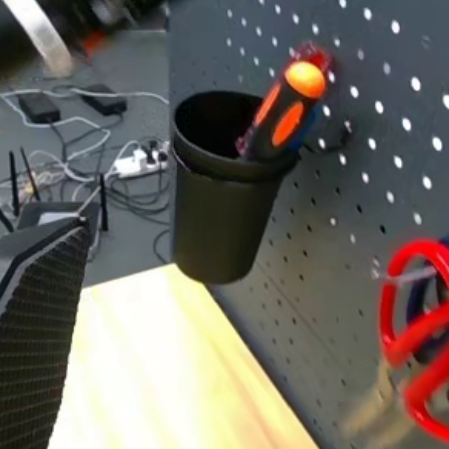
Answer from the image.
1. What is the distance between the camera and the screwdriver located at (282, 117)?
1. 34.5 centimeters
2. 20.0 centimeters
1. 34.5 centimeters
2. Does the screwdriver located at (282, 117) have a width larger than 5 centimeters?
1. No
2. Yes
1. No
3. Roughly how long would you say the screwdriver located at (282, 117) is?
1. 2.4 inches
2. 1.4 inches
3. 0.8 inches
1. 2.4 inches
